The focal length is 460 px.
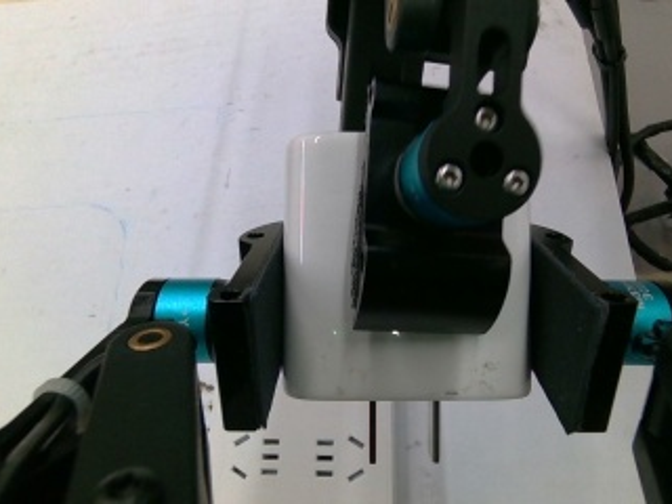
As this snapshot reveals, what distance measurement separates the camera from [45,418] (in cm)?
6.4

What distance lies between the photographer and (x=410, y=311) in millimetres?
80

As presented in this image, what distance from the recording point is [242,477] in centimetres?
20.8

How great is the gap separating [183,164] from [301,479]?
0.685ft

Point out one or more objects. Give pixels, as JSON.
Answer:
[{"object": "white USB charger", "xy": [324, 274]}]

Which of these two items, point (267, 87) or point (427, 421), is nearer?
point (427, 421)

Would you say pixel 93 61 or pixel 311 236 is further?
pixel 93 61

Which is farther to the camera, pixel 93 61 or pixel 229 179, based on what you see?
pixel 93 61

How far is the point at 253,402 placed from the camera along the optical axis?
0.250 ft

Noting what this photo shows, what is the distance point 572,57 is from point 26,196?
14.90 inches

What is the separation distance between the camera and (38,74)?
0.358 metres

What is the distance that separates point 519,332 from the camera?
0.283 feet

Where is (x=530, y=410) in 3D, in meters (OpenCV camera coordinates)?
(0.098, 0.080, 0.225)

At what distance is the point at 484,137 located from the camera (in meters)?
0.069

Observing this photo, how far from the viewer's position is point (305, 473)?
0.205 metres

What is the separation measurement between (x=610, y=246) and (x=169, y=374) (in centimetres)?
25.5

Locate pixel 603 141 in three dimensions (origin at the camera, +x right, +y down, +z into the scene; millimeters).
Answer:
(163, -67, 268)

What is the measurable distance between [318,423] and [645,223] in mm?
960
